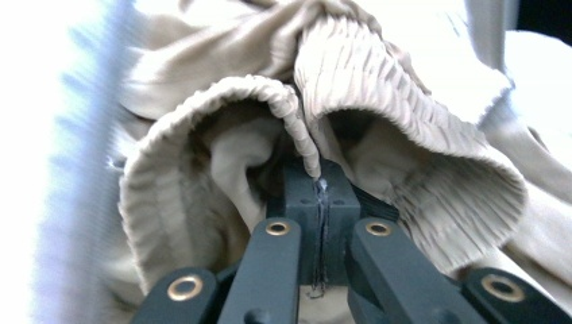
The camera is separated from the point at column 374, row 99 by 7.8 cm.
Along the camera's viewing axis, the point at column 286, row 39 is 9.3 cm out.
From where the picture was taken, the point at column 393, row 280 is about 5.7 cm away.
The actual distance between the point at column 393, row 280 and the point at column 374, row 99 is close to 4.5 cm.
